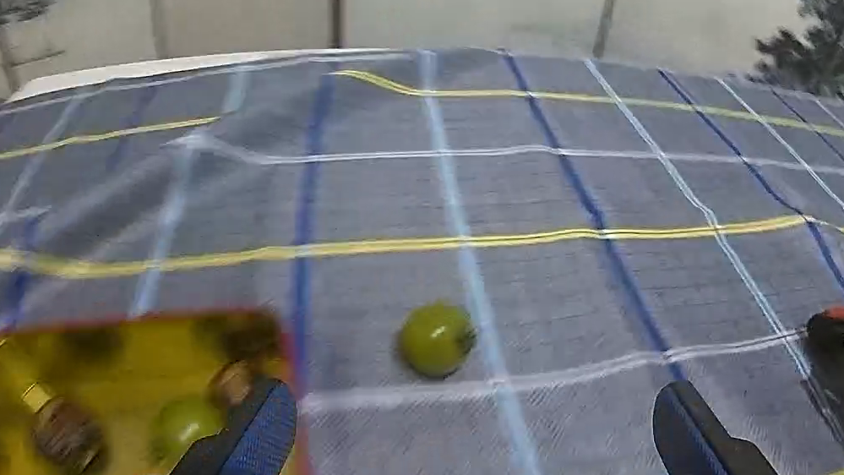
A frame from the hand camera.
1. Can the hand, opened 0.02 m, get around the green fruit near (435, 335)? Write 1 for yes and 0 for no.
0
